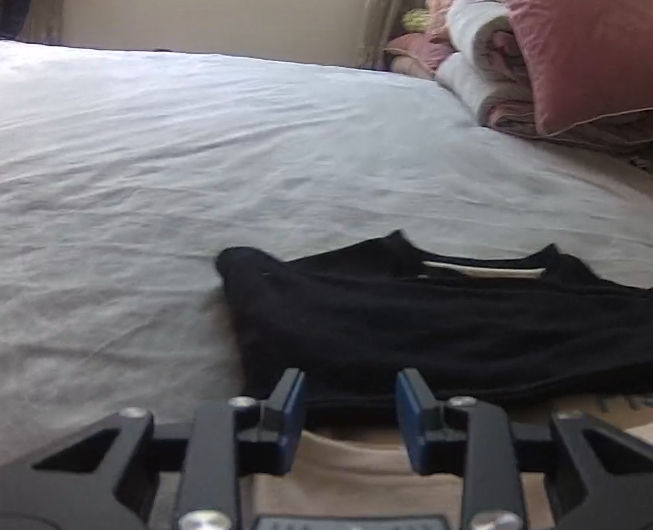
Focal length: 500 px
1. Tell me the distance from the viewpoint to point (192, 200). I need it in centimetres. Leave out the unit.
43.4
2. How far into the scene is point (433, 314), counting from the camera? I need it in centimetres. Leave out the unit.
30.5
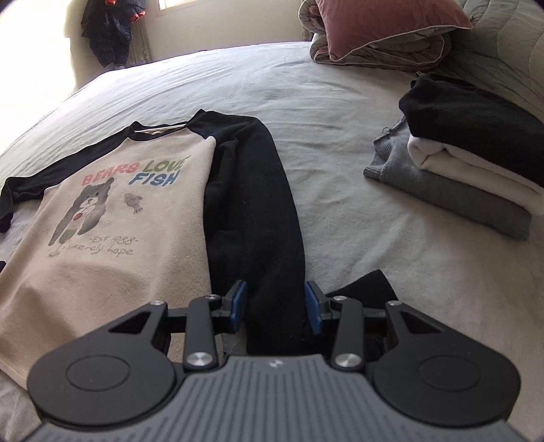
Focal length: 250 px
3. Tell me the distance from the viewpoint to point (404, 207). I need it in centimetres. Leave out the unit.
23.1
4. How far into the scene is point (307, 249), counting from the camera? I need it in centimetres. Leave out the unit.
20.5
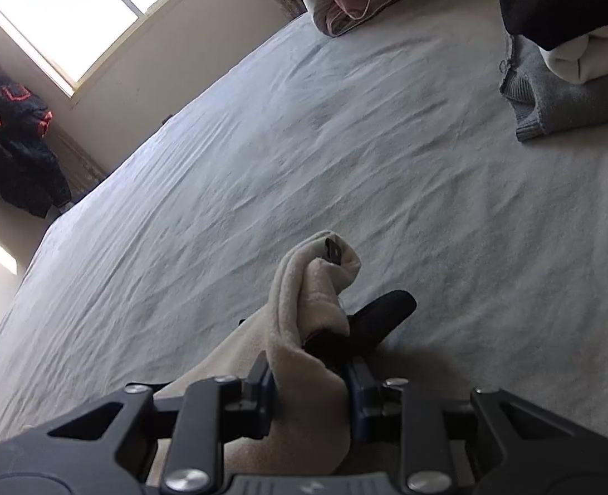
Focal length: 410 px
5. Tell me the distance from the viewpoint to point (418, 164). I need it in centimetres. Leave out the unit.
31.9
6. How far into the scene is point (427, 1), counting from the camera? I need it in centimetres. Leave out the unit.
58.6
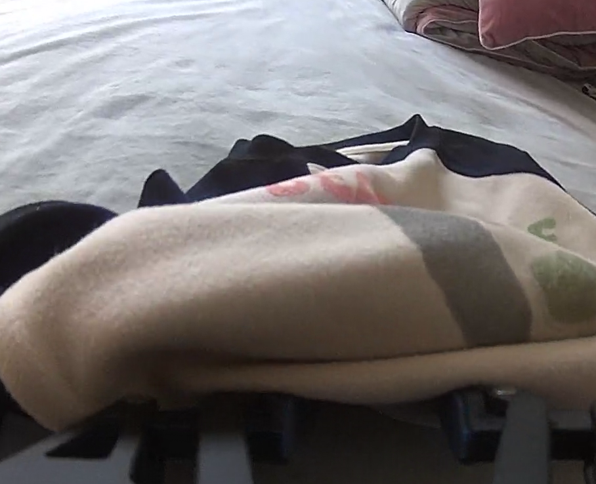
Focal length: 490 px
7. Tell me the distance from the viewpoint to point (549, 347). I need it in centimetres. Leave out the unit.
10.5
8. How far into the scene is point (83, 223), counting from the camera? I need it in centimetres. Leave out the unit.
14.4
